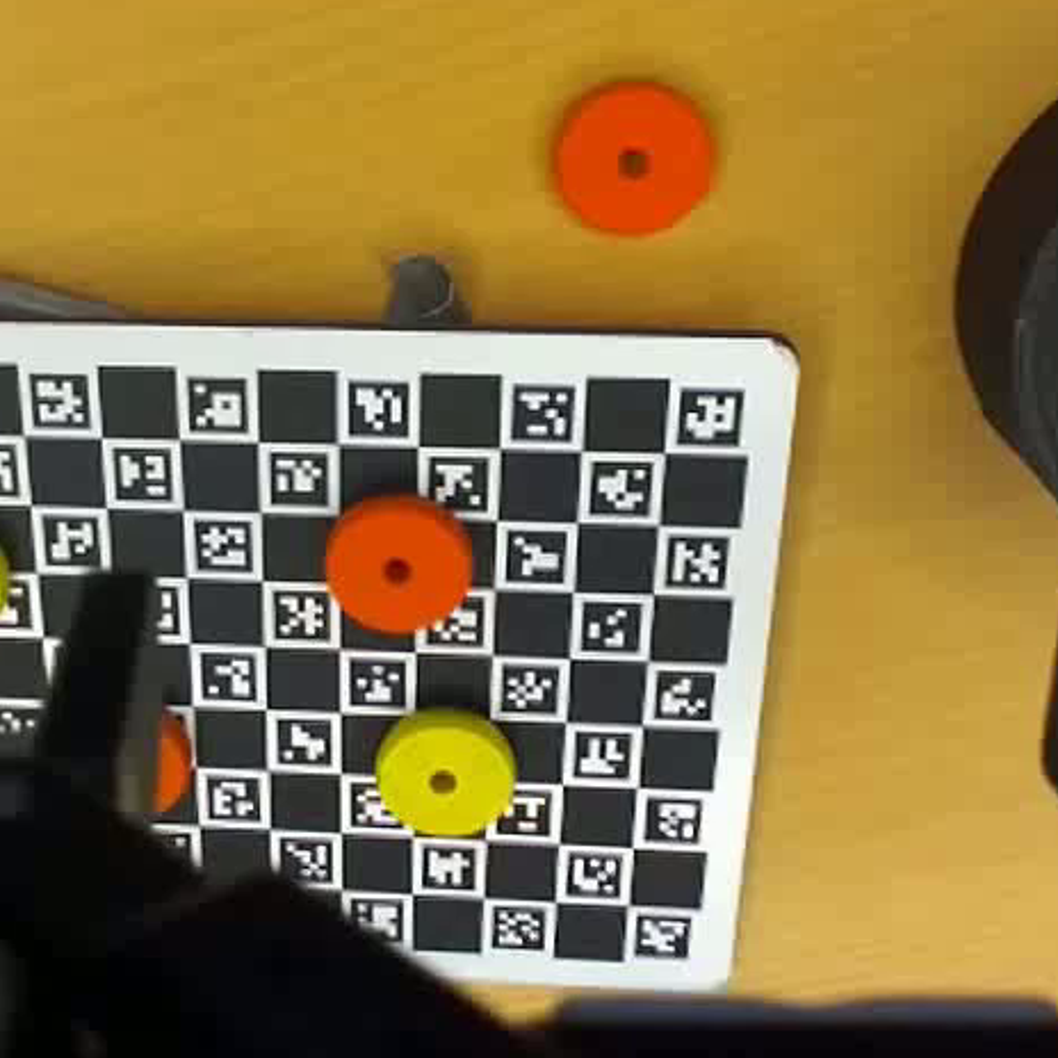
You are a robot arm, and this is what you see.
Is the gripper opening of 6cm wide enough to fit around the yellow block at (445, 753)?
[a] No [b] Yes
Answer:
[b] Yes
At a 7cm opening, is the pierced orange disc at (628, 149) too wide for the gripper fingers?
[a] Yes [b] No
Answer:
[b] No
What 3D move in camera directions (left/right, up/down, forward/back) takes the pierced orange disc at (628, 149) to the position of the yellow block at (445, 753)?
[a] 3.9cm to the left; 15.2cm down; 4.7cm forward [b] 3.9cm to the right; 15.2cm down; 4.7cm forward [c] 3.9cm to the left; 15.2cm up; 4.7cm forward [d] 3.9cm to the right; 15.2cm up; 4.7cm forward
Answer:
[a] 3.9cm to the left; 15.2cm down; 4.7cm forward
